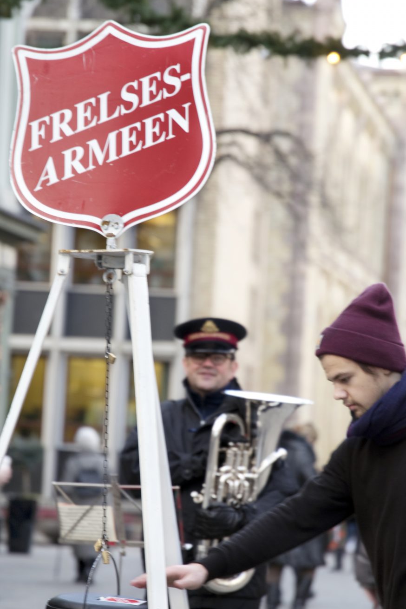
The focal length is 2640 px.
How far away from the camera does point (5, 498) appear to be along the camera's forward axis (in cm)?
4200

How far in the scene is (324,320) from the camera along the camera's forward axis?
3074 inches

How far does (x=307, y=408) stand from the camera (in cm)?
6931

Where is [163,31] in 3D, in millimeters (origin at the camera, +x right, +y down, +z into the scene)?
(-275, -1889, 18285)

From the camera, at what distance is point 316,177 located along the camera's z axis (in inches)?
1917

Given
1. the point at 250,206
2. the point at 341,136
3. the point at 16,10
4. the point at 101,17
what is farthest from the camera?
the point at 341,136

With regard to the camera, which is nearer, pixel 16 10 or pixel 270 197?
pixel 16 10

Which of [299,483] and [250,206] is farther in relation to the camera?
[250,206]

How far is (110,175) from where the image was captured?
28.0 ft

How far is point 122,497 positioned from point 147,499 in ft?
5.46

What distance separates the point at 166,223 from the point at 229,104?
9.65ft

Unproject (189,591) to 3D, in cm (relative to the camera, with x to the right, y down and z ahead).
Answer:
(-5, 113, 1039)

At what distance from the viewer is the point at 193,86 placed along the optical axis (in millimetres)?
8497

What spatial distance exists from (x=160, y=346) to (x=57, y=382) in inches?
105

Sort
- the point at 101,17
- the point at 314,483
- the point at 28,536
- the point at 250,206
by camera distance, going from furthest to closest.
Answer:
the point at 250,206
the point at 101,17
the point at 28,536
the point at 314,483

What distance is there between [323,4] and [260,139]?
26352mm

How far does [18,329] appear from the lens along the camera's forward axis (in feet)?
195

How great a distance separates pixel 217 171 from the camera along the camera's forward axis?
4729cm

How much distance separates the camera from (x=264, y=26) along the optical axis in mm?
51978

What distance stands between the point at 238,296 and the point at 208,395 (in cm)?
5051

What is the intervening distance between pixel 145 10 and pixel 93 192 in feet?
32.5

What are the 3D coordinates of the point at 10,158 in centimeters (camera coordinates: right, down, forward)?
(-64, -49, 877)

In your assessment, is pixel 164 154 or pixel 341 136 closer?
pixel 164 154
